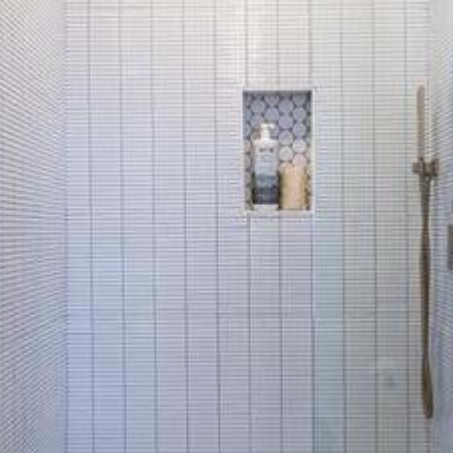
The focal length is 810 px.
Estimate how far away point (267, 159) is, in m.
2.492
